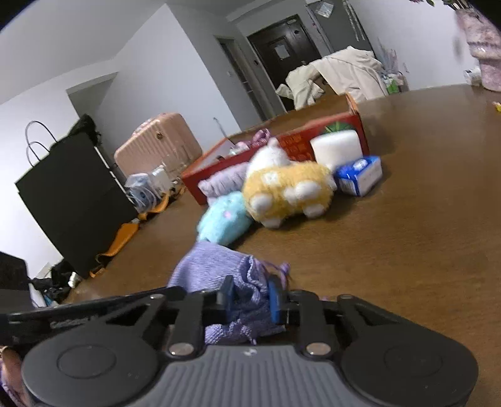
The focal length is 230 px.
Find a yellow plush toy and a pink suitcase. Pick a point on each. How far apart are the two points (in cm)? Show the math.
Yellow plush toy: at (282, 190), depth ≈ 23.2 cm
Pink suitcase: at (164, 139), depth ≈ 71.1 cm
Gap in the image plane ≈ 41.5 cm
Depth gap = 71.1 − 23.2 = 47.9 cm
Distance = √(gap in the image plane² + depth gap²) = √(41.5² + 47.9²) = 63.4 cm
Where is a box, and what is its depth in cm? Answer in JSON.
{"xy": [298, 137], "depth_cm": 30.1}
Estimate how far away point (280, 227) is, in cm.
26.0
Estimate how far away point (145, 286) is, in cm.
29.8
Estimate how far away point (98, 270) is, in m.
0.468
